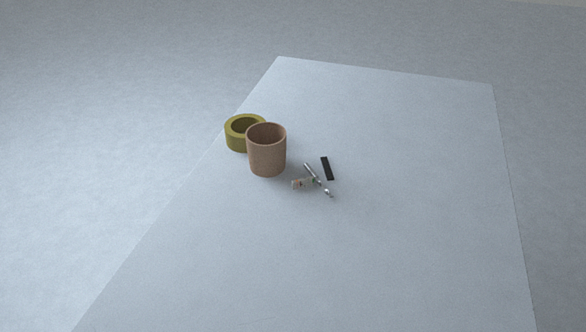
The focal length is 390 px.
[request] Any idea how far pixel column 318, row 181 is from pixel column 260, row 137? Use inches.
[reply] 7.1 inches
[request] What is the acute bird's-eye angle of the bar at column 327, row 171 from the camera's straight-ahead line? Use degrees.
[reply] 9°
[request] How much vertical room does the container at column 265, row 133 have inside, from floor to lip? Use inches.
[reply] 3.7 inches
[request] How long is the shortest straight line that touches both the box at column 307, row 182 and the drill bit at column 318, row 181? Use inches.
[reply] 0.2 inches
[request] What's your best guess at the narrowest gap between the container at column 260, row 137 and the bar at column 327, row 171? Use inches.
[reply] 3.5 inches
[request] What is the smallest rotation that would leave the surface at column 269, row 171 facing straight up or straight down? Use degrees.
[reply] 87°
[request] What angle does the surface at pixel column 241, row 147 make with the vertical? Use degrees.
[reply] 0°
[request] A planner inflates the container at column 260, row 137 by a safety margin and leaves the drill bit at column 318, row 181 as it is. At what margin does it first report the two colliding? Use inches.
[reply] 1.7 inches
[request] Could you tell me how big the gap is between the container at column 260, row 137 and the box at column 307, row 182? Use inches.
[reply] 2.0 inches
